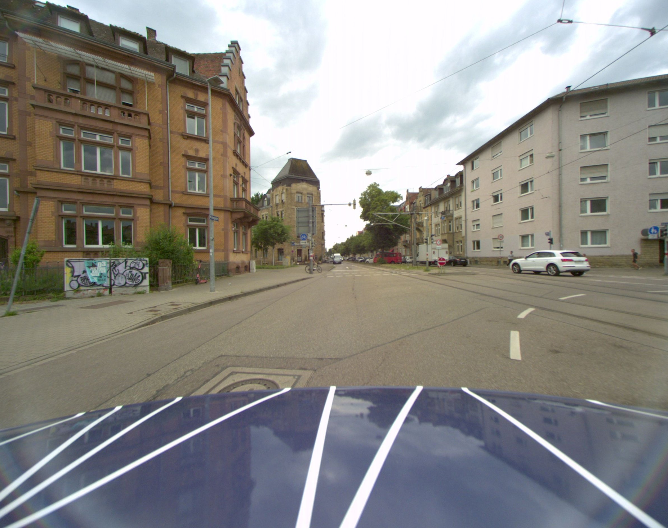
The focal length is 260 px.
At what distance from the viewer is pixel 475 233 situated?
36.4 metres

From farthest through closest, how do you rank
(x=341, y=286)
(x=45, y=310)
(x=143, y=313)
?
(x=341, y=286) → (x=45, y=310) → (x=143, y=313)

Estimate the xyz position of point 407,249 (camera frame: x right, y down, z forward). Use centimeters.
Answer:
(1896, -371, 6622)

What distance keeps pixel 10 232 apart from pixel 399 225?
1482 inches

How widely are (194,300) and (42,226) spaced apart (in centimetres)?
916

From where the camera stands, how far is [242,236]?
819 inches

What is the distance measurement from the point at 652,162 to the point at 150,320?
120ft

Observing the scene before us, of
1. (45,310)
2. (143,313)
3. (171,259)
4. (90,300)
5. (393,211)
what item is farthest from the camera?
(393,211)

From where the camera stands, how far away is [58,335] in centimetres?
553

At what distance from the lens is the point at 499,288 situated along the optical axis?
11.9 meters

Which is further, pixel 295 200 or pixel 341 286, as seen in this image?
pixel 295 200

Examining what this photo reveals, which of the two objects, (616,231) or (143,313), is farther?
(616,231)

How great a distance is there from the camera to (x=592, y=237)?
76.9 feet

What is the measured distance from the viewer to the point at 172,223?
15.9 metres

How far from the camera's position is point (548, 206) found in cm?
2436

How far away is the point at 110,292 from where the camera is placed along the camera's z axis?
949 cm

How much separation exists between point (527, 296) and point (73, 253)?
20.0m

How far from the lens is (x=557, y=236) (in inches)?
940

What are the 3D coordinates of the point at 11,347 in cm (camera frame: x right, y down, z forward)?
(-610, 157, 486)

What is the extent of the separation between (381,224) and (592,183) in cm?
2157

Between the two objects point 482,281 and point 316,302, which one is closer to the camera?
point 316,302

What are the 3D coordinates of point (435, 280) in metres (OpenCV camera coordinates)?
(6.62, 1.04, 16.77)

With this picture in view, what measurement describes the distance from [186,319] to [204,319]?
1.68ft
